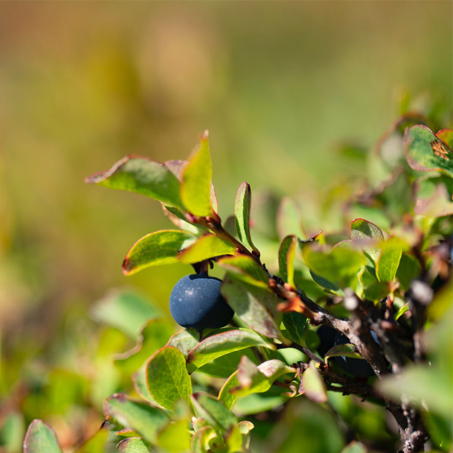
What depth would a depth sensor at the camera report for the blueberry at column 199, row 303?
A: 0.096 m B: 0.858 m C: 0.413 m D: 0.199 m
A
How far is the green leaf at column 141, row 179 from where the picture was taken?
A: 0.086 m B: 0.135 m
A
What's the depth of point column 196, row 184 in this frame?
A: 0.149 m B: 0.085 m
B
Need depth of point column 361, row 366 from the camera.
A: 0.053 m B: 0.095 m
B
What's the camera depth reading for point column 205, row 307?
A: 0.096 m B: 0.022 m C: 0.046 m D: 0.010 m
A
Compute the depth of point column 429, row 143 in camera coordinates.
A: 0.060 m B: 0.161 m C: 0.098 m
C
